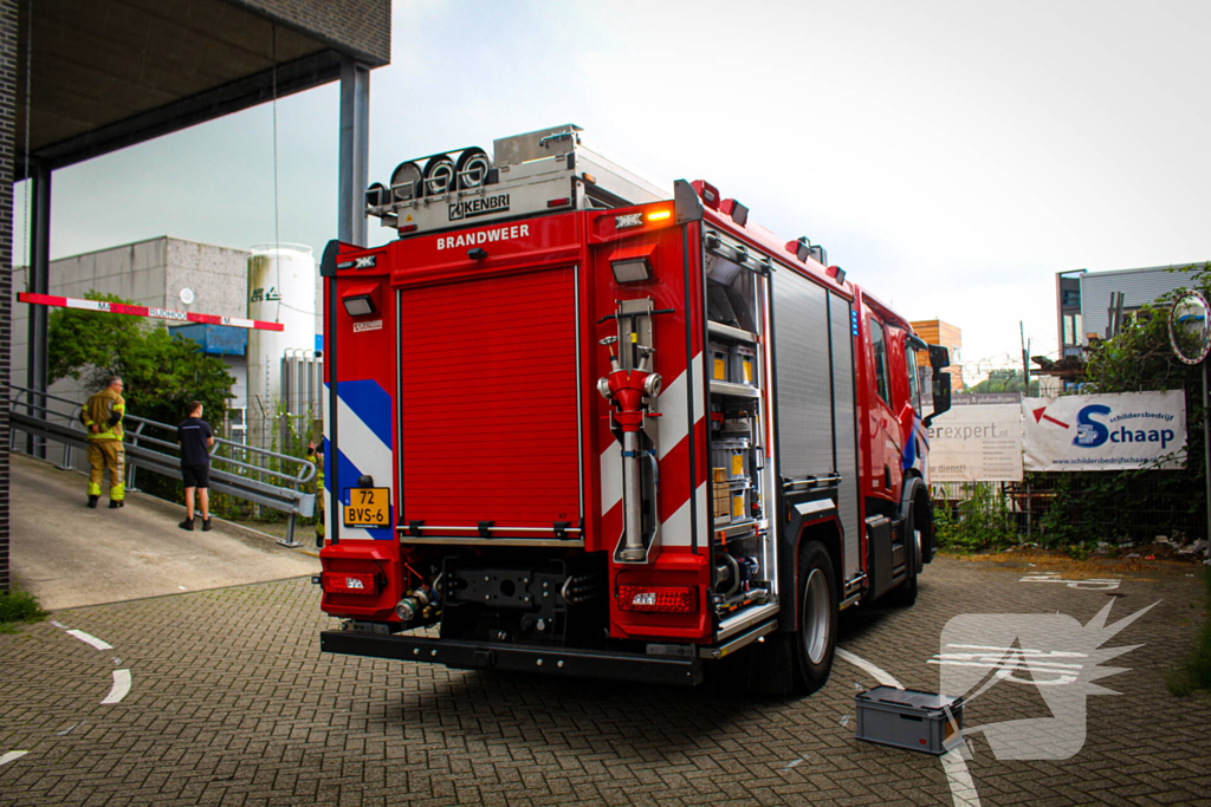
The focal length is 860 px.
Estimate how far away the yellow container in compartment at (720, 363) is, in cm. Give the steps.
Endpoints: (722, 343), (722, 380)
Real size ≈ 21.8 cm
Size in pixels = 380 − 343 = 37 px
Depth = focal length × real size ÷ size in pixels = 860 × 21.8 ÷ 37 = 506.7 cm
